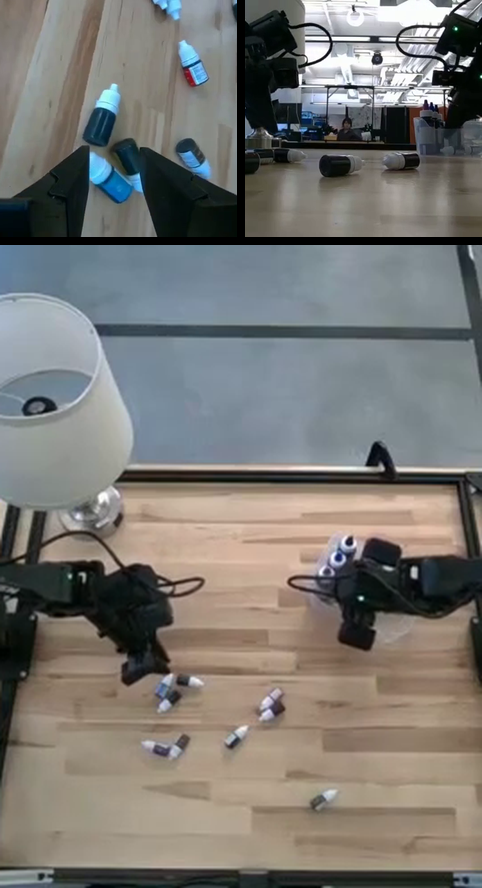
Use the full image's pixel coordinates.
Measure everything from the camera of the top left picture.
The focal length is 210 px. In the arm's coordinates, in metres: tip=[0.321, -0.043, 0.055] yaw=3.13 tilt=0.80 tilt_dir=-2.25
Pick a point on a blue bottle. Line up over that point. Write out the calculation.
Blue bottle: pixel (109, 182)
Spot straight below the gripper: (74, 162)
Offset right in the picture ≈ 0.020 m
Offset up in the picture ≈ -0.014 m
Picture right, in the arm's axes = (cos(yaw), sin(yaw)) = (cos(3.13), sin(3.13)) = (-1.000, 0.012)
Picture up, in the arm's axes = (-sin(yaw), cos(yaw)) = (-0.012, -1.000)
Move = offset right * picture right + offset up * picture up = 0.020 * (-1.000, 0.012) + (-0.014) * (-0.012, -1.000) = (-0.020, 0.014) m
Target = tip + move = (0.321, -0.043) + (-0.020, 0.014) = (0.301, -0.029) m
Length of the move = sqrt((-0.020)^2 + 0.014^2) = 0.024 m
Lined up to begin with (within 0.02 m)? 0.024 >= 0.02, so no
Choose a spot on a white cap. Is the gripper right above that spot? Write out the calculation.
White cap: pixel (109, 100)
Spot straight below the gripper: (74, 162)
Offset right in the picture ≈ 0.018 m
Offset up in the picture ≈ 0.044 m
Picture right, in the arm's axes = (cos(yaw), sin(yaw)) = (cos(3.13), sin(3.13)) = (-1.000, 0.012)
Picture up, in the arm's axes = (-sin(yaw), cos(yaw)) = (-0.012, -1.000)
Move = offset right * picture right + offset up * picture up = 0.018 * (-1.000, 0.012) + 0.044 * (-0.012, -1.000) = (-0.019, -0.044) m
Target = tip + move = (0.321, -0.043) + (-0.019, -0.044) = (0.302, -0.087) m
Length of the move = sqrt((-0.019)^2 + (-0.044)^2) = 0.048 m
Lined up (within 0.02 m)? 0.048 >= 0.02, so no
